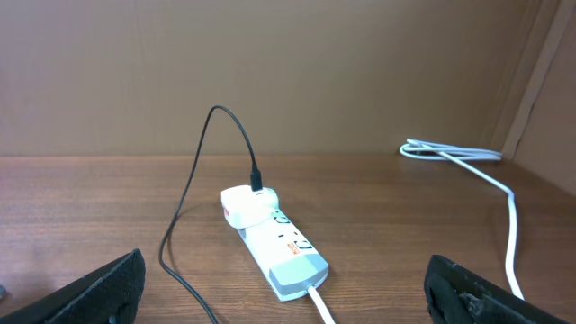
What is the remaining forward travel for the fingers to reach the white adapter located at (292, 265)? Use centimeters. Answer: 17.0
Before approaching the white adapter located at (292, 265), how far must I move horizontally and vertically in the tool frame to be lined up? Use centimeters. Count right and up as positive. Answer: [0.7, -16.4]
